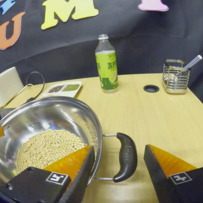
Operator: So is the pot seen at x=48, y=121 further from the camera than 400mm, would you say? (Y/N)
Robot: N
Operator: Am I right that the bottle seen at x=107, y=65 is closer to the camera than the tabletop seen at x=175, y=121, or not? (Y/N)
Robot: N
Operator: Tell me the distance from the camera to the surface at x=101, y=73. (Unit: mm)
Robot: It's roughly 361mm from the lens.
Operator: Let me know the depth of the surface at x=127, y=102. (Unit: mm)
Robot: Its depth is about 327mm.
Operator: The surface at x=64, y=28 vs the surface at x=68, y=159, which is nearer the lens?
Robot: The surface at x=68, y=159 is in front.
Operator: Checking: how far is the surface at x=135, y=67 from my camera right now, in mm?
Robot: 601mm, roughly.
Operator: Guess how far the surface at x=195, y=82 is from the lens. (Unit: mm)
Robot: 564mm.
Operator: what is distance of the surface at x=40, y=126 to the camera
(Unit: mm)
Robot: Maybe 260mm.
